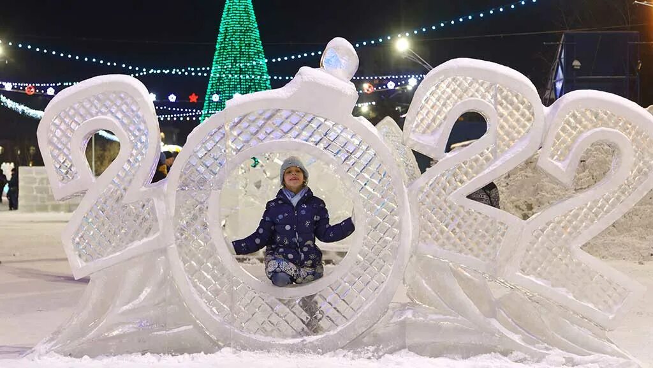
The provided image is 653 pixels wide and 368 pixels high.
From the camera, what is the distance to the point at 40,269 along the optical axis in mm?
8172

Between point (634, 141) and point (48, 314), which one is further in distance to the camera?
point (48, 314)

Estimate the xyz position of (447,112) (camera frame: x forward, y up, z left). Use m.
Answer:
(4.14, 0.40, -0.67)

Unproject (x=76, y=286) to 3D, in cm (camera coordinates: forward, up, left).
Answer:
(700, -96, 234)

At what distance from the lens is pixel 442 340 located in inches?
162

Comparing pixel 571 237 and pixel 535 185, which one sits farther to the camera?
pixel 535 185

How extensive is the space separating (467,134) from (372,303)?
66.8ft

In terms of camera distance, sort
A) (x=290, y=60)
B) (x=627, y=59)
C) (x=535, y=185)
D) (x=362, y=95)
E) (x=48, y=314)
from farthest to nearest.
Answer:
1. (x=362, y=95)
2. (x=290, y=60)
3. (x=627, y=59)
4. (x=535, y=185)
5. (x=48, y=314)

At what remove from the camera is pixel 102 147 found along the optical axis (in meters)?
36.9

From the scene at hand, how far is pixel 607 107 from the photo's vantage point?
409 centimetres

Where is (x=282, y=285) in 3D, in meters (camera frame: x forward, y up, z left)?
(4.13, -0.56, 0.24)

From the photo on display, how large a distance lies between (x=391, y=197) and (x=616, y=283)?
4.33 feet

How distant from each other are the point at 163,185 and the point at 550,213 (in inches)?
84.4

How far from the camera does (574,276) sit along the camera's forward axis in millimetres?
4113

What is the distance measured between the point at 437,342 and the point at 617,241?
20.8ft

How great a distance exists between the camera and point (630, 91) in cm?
1638

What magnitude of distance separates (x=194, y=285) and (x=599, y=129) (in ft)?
7.77

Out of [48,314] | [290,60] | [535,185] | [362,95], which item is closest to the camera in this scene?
[48,314]

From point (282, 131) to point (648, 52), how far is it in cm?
1828

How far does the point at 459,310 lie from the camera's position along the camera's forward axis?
4.13m

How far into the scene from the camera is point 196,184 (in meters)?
4.15

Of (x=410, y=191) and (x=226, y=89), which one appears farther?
(x=226, y=89)

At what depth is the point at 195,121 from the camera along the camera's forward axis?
100 ft
